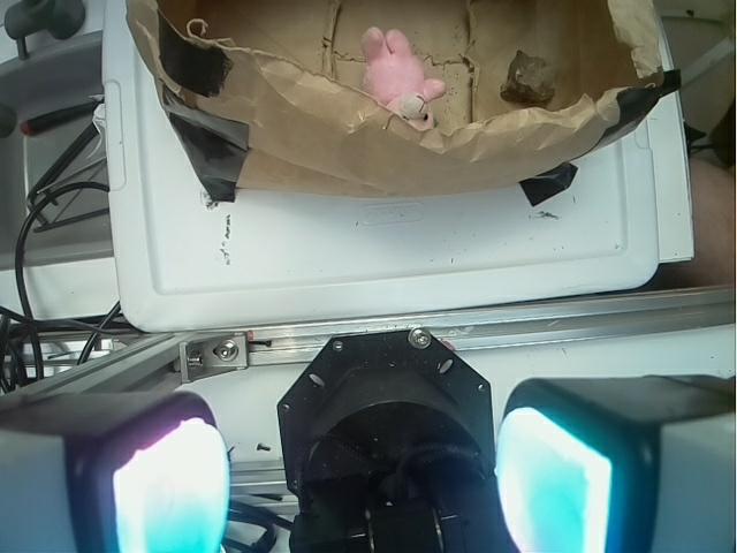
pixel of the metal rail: (x=461, y=332)
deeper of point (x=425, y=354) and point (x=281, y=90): point (x=425, y=354)
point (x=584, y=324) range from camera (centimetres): 28.7
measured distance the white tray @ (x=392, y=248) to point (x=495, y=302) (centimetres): 8.6
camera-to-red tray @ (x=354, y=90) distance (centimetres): can't see any red tray
